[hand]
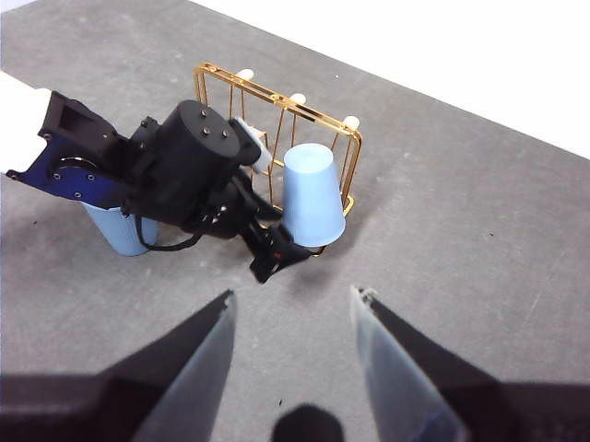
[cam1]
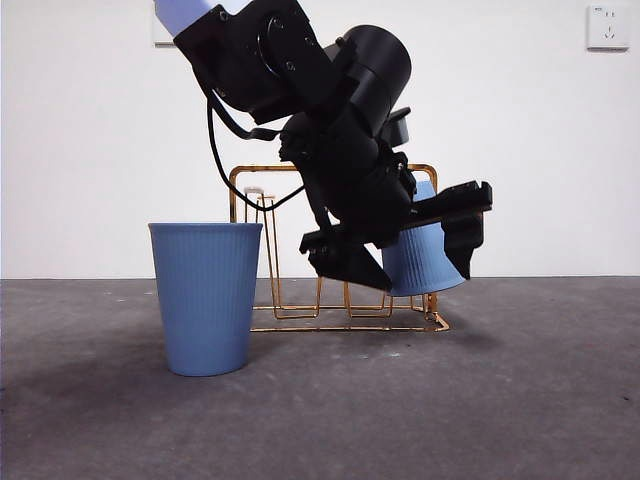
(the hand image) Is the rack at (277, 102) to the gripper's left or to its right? left
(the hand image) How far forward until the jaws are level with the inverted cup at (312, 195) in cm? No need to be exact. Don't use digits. thirty-one centimetres
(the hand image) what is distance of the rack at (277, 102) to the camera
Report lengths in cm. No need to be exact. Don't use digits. forty-six centimetres
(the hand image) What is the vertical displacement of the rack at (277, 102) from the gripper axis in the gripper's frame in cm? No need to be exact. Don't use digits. three centimetres up
